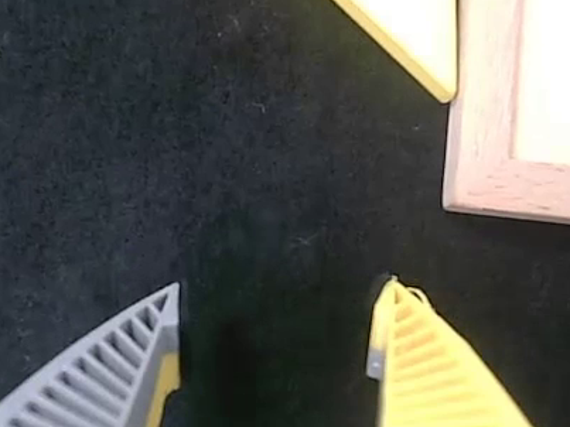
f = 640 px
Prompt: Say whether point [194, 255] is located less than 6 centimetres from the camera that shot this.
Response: No.

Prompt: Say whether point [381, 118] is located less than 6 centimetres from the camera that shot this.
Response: No.

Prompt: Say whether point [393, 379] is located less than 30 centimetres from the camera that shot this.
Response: Yes.

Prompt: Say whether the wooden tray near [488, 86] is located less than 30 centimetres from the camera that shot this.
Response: Yes.

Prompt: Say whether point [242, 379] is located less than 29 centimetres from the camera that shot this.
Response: Yes.

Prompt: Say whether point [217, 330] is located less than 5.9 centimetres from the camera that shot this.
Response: No.

